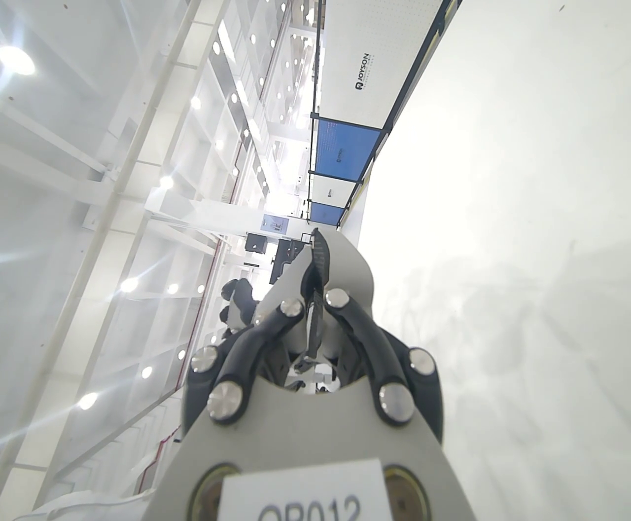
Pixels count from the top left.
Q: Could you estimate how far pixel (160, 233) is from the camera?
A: about 229.7 inches
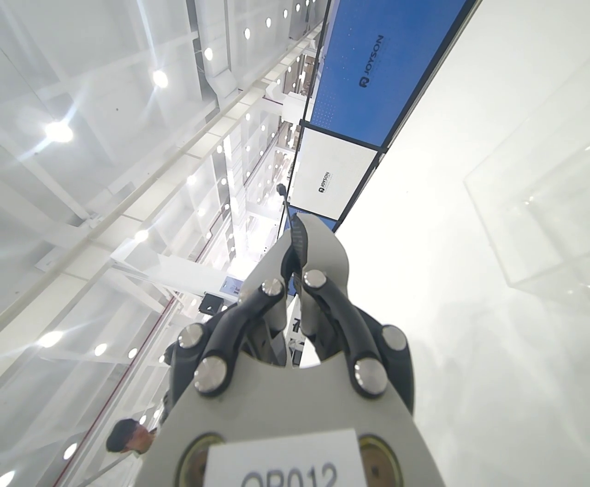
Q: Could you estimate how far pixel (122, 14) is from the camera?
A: about 167.8 inches
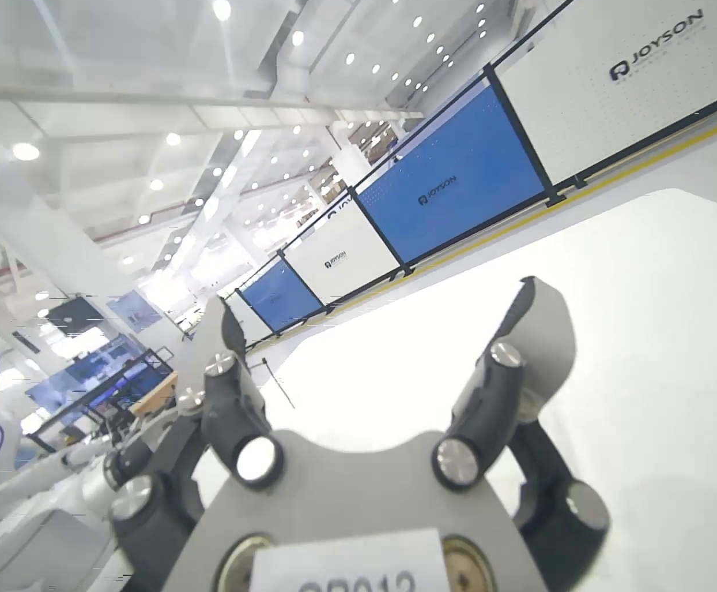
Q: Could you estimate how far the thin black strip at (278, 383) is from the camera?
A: about 29.2 inches
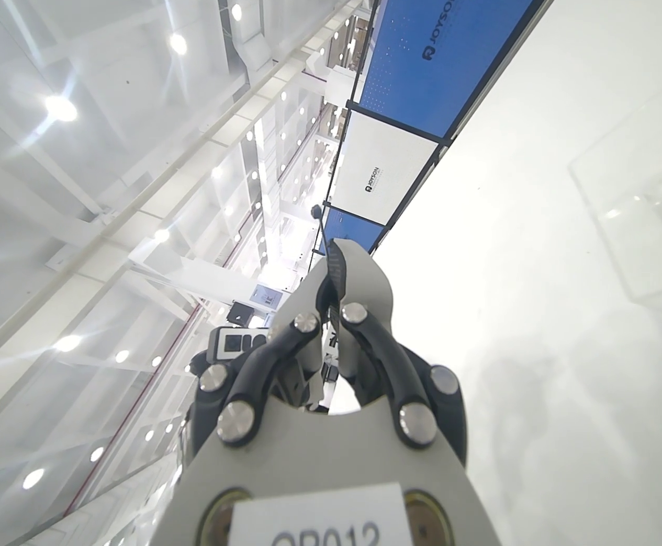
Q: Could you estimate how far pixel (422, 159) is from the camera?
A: about 92.3 inches
